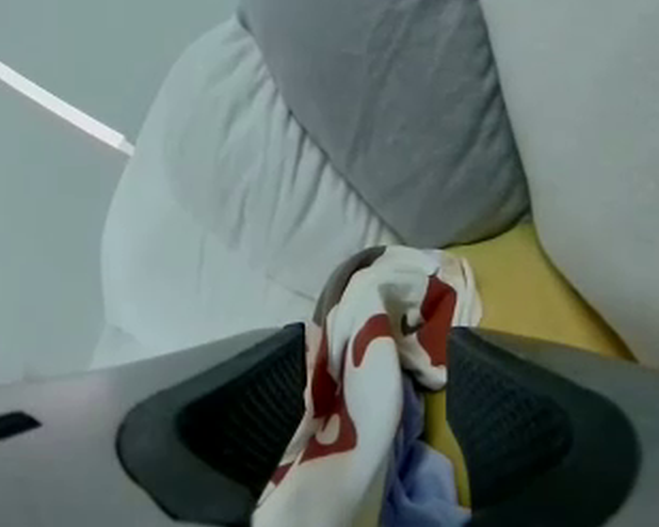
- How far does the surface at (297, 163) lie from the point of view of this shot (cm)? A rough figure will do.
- roughly 31cm
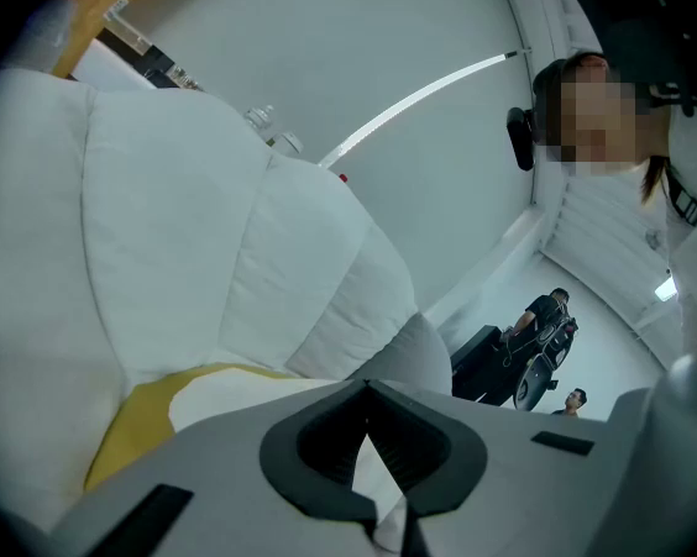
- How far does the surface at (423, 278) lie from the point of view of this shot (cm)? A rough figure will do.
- roughly 182cm
